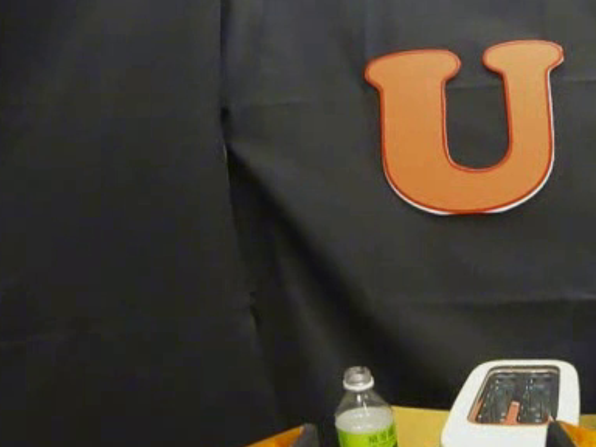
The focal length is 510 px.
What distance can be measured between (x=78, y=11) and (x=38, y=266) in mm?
405

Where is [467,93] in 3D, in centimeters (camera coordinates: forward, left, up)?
(68.2, -24.5, 22.1)

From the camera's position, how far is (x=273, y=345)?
833 mm

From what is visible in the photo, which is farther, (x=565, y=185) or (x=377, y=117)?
(x=377, y=117)

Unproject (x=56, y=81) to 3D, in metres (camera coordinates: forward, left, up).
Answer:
(0.623, 0.358, 0.215)

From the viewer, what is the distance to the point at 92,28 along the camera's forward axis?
648 mm

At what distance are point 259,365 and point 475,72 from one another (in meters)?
0.642

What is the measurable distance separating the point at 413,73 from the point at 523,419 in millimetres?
574

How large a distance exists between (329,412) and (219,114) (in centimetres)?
60.1

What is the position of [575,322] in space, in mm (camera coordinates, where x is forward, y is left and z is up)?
(631, -397, -171)

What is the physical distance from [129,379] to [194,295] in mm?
181

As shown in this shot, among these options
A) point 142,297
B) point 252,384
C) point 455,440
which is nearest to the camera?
point 455,440

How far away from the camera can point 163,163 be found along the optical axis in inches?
28.77

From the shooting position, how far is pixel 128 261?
27.41 inches

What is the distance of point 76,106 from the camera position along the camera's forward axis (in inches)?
25.41

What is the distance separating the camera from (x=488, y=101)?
0.670 metres

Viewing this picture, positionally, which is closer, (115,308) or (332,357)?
(115,308)

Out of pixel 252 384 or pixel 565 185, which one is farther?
pixel 252 384

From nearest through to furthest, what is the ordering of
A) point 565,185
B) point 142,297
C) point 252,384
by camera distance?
point 565,185, point 142,297, point 252,384

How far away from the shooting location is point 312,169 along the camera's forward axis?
78.6cm

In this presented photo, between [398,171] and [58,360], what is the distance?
597 mm

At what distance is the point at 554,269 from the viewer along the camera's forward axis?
2.108 ft

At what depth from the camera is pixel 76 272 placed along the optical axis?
2.133 feet
